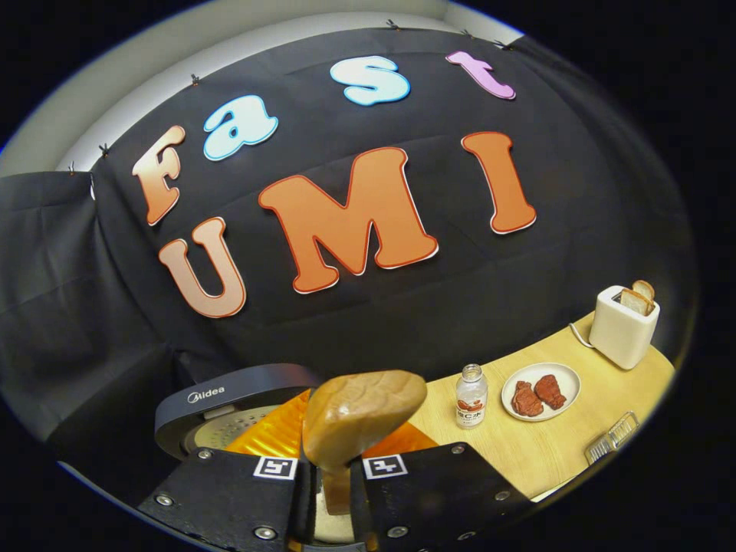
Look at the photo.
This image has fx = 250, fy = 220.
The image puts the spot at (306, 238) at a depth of 54 centimetres.
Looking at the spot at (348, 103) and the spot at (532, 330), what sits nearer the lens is the spot at (348, 103).
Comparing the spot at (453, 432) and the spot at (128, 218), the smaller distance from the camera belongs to the spot at (453, 432).
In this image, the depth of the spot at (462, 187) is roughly 52 centimetres.
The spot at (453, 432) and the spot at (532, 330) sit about 43 centimetres from each other.
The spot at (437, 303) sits 59 centimetres from the camera.
